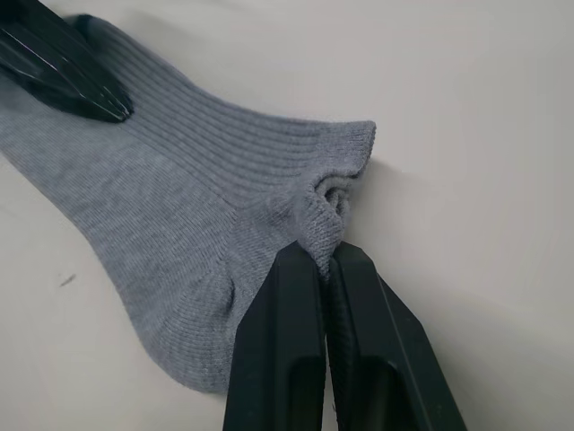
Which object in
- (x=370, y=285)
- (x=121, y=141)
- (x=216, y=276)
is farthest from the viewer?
(x=121, y=141)

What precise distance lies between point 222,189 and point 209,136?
27 mm

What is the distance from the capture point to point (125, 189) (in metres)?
0.13

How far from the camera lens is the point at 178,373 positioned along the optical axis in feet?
0.31

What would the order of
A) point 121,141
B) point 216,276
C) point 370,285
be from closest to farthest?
point 370,285
point 216,276
point 121,141

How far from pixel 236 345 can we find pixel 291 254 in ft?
0.07

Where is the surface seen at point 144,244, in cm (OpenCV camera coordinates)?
(-4.7, 1.0, 11.7)

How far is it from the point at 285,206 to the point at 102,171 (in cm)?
8.5

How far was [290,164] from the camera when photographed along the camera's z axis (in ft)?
0.39

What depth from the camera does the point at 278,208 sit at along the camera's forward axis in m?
0.10

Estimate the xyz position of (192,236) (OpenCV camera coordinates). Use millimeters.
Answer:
(-31, 7, 116)

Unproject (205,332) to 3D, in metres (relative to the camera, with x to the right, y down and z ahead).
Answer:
(-0.022, 0.032, 0.095)

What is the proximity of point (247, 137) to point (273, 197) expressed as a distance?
0.04 metres

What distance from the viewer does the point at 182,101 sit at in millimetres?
153

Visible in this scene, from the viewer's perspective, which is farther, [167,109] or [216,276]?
[167,109]

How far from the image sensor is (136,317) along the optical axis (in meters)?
0.10

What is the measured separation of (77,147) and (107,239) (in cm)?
5.6

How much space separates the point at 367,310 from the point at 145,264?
0.08 metres

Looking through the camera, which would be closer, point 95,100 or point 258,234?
point 258,234

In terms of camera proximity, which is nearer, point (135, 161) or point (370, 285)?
point (370, 285)

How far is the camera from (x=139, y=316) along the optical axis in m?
0.10

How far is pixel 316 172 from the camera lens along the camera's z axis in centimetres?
10.1

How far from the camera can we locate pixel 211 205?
122mm
